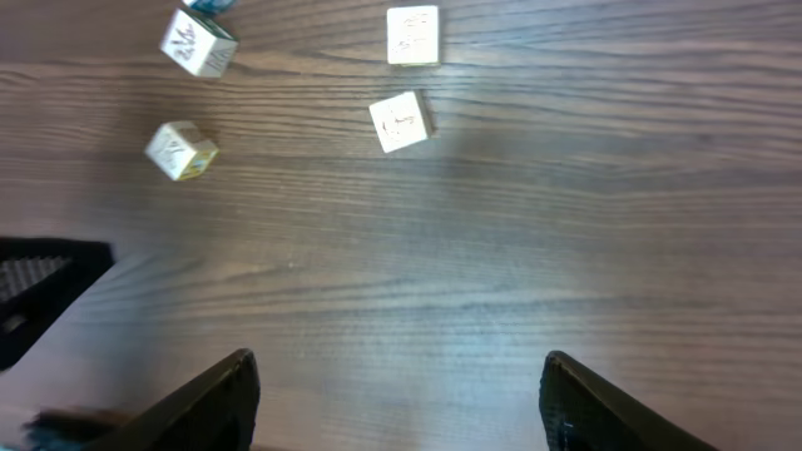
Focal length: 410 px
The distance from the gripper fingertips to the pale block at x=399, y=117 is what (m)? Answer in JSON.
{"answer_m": 0.183}
